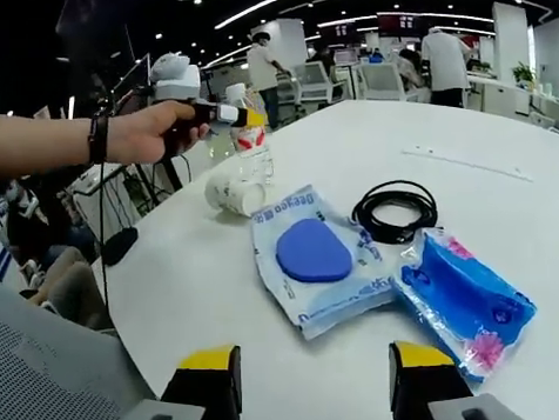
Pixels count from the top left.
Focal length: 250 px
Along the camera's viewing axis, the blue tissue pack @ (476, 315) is 16.9 cm out.
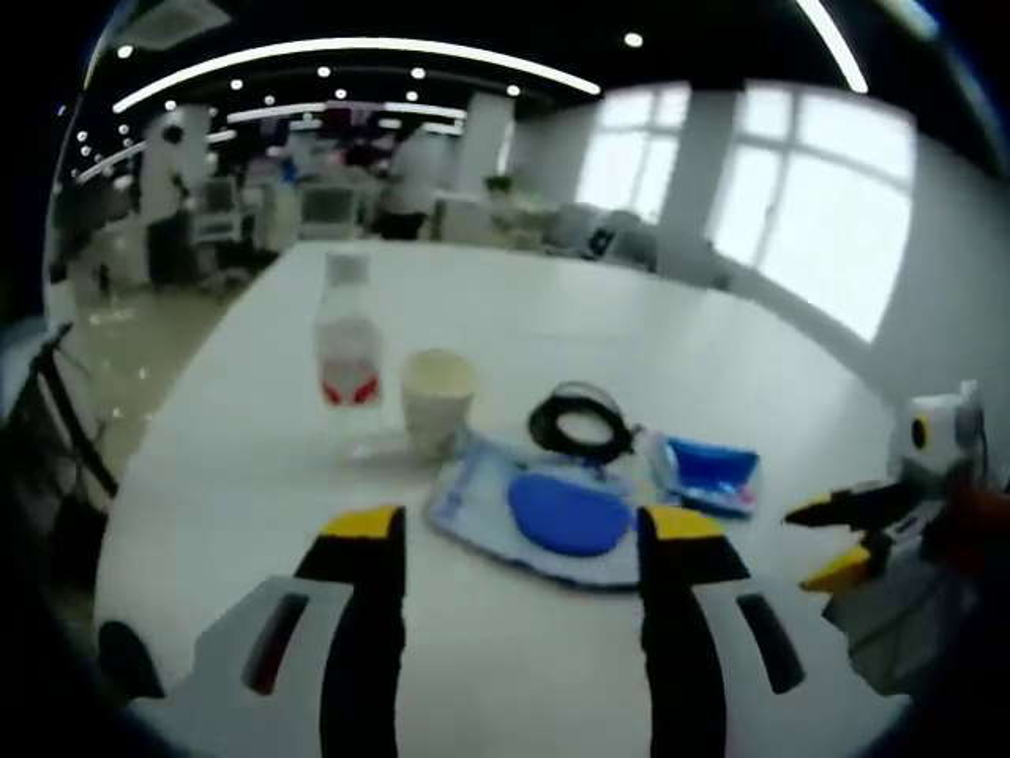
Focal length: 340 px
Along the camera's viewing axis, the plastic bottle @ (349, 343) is 21.0 cm out.
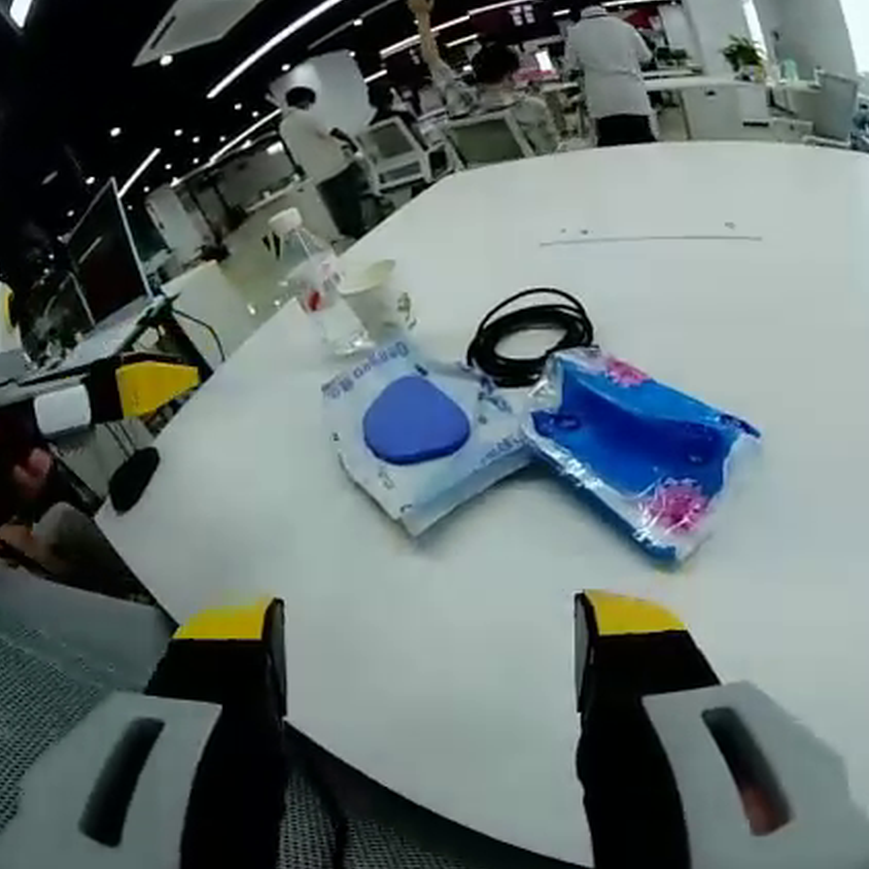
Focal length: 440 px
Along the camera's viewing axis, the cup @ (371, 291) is 40.3 cm out.
